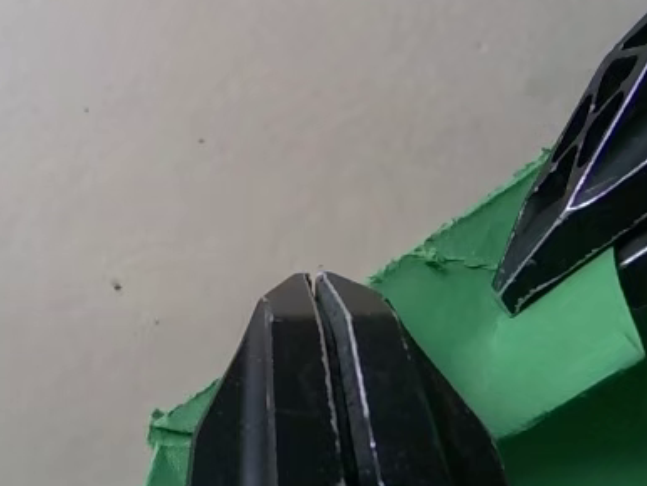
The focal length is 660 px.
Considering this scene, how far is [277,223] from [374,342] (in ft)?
0.153

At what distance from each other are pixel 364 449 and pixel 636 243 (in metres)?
0.052

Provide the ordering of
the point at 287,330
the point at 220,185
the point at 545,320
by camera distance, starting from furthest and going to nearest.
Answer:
1. the point at 220,185
2. the point at 545,320
3. the point at 287,330

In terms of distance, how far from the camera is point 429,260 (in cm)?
10.8

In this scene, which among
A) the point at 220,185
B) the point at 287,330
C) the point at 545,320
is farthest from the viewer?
the point at 220,185

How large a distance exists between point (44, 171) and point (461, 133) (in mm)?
77

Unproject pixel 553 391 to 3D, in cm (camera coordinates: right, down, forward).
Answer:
(2.9, 1.9, 8.5)

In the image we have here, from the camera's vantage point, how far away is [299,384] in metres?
0.066

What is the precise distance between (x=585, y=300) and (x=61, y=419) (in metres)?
0.079

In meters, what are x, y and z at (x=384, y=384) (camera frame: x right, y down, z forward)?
(0.006, 0.014, 0.067)

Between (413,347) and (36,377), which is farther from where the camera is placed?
(36,377)

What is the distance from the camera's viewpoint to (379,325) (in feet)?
0.245

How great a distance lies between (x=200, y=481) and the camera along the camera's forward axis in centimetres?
6.1

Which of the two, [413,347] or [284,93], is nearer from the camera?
[413,347]

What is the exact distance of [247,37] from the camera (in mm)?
132

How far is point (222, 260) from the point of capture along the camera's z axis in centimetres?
11.2

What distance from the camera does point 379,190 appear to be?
11.5 cm

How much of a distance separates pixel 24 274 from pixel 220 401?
0.061 metres

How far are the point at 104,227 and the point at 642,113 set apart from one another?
0.086 metres

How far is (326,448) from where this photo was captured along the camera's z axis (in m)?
0.060

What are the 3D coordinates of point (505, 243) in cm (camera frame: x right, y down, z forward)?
(2.9, 0.0, 10.8)

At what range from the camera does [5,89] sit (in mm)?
130

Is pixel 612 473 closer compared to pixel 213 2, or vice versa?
pixel 612 473
